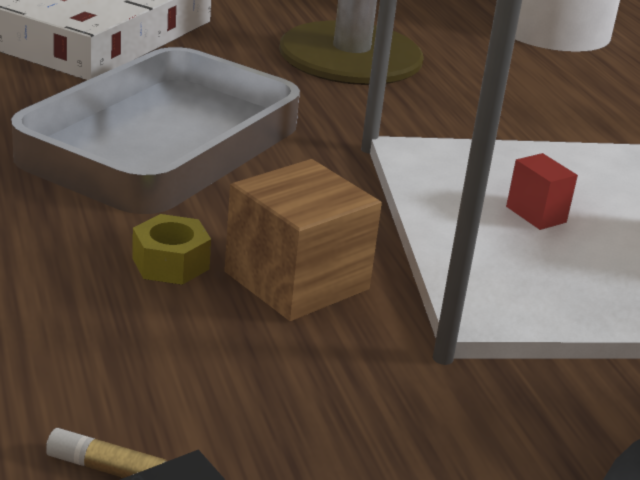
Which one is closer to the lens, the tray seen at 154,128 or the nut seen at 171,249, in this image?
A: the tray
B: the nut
B
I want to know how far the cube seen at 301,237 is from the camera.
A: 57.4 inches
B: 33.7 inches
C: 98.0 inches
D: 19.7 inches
D
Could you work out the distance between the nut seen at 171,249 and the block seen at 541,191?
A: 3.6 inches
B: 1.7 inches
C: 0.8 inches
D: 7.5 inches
D
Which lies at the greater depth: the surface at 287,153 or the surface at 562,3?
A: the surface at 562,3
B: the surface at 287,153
A
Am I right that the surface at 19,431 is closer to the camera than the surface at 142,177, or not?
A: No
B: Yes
B
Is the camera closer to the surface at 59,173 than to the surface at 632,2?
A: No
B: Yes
B
